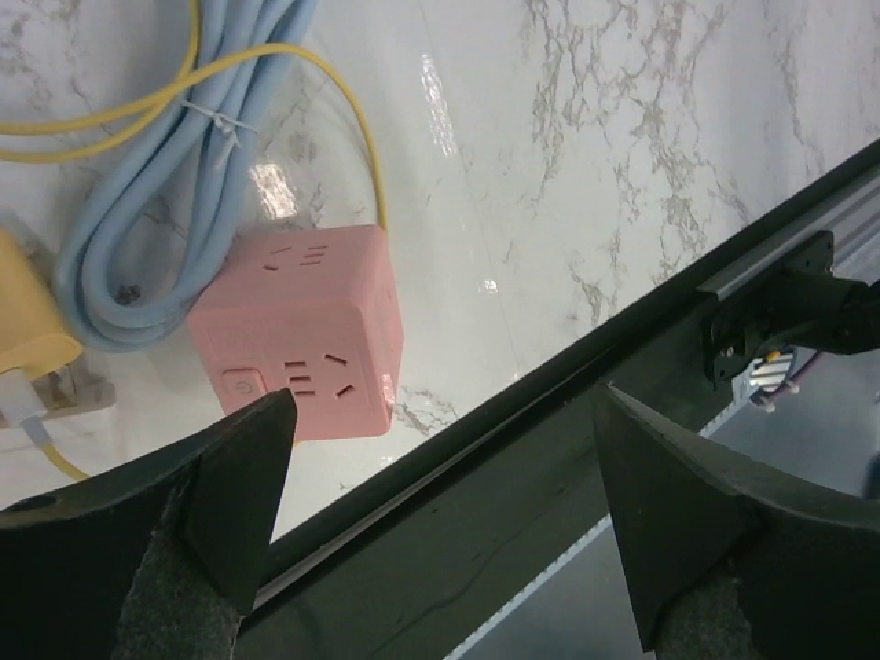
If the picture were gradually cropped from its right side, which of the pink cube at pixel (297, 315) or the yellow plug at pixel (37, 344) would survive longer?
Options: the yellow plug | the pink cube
the yellow plug
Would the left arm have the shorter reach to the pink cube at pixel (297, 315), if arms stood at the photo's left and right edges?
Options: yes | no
yes
